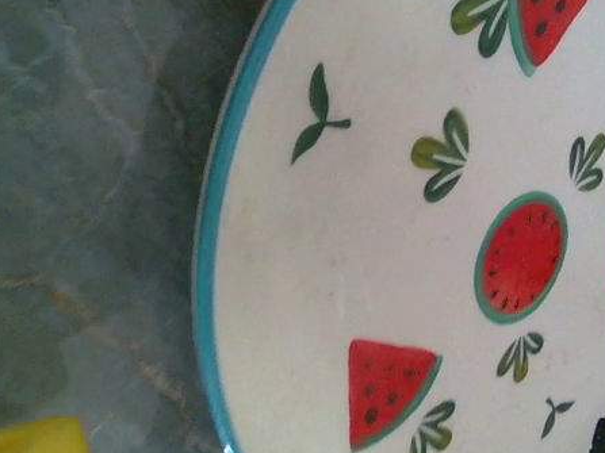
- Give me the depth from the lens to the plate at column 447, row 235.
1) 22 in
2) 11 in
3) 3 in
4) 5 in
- 4)
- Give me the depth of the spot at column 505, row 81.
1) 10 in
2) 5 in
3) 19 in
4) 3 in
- 2)
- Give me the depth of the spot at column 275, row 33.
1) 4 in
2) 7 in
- 1)
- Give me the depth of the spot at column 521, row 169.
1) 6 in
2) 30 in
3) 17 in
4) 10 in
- 1)
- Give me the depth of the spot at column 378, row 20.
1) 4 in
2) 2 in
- 1)
